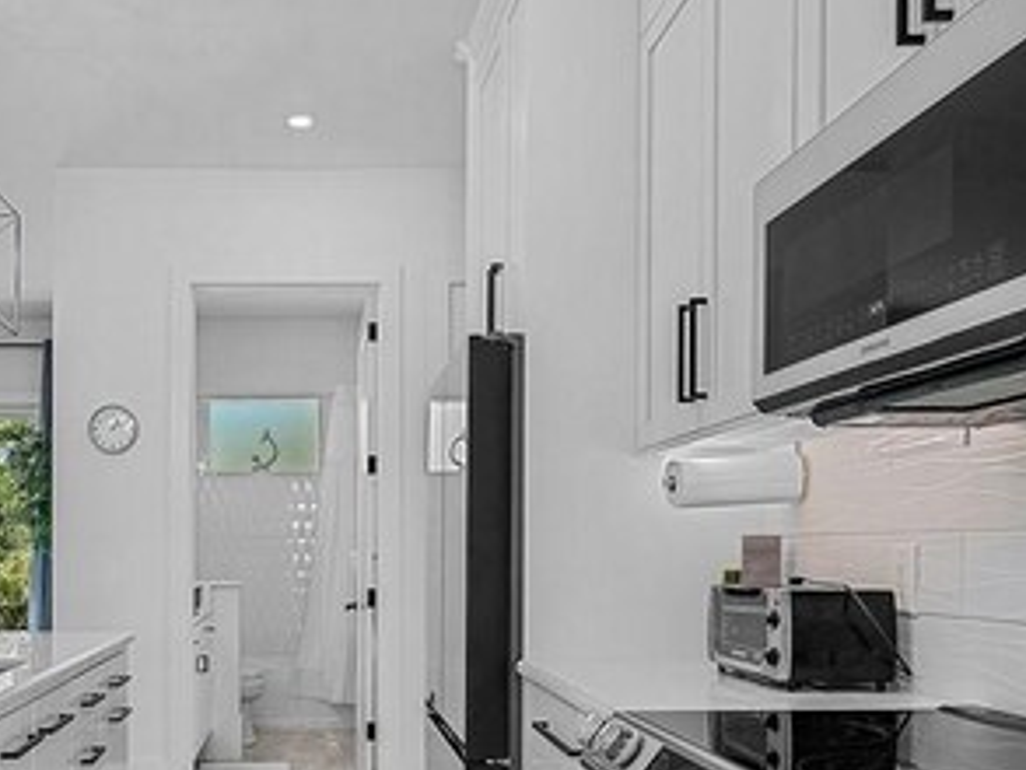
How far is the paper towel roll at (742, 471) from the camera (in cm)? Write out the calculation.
Opposite edges: (660, 486), (808, 471)
Real size ~ 32.1 cm
Size in the image = sqrt((808 - 660)**2 + (486 - 471)**2) = 149 px
Focal length ~ 1310 px
Distance from the camera = focal length * real size / size in the image = 1310 * 32.1 / 149 = 282.2 cm
